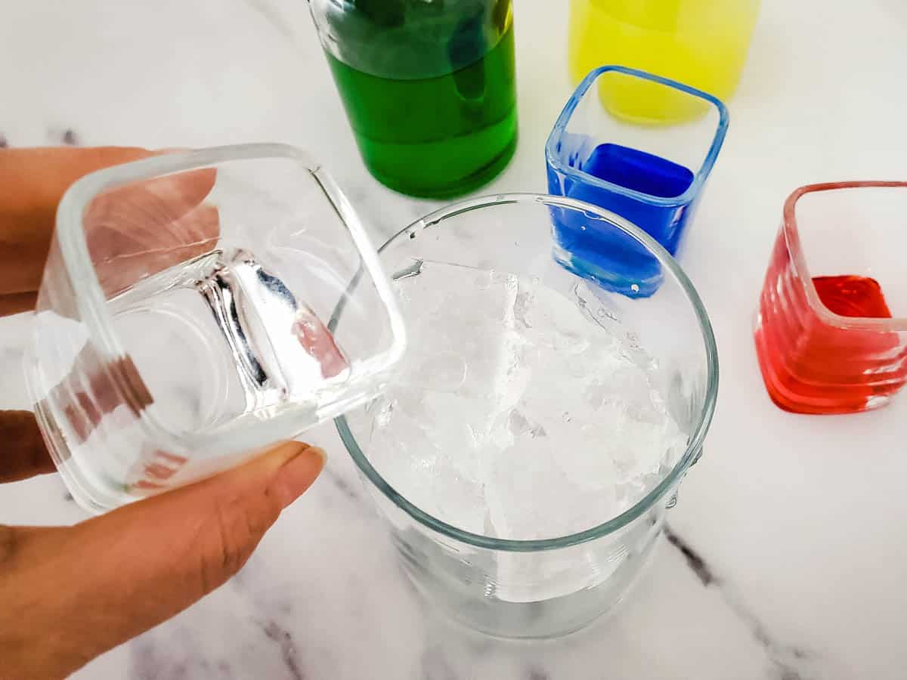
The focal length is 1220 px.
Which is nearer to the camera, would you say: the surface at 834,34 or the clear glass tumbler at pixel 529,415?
the clear glass tumbler at pixel 529,415

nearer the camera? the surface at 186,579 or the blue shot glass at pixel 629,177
the surface at 186,579

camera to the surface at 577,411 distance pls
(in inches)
10.6 inches

